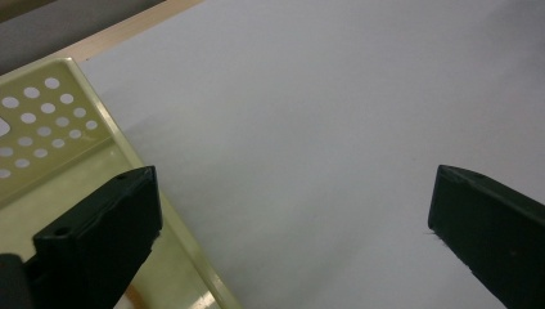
Not the pixel distance, the real one: how far is the spot at column 32, row 142 from the spot at column 95, row 222?
=> 9.0 inches
how far between the spot at column 53, row 121 and the spot at column 282, row 98
=> 7.8 inches
Looking at this photo, what's the depth of the spot at column 93, row 129?
=> 9.8 inches
Guess how far the spot at column 361, row 13 is from the lens.
=> 13.7 inches
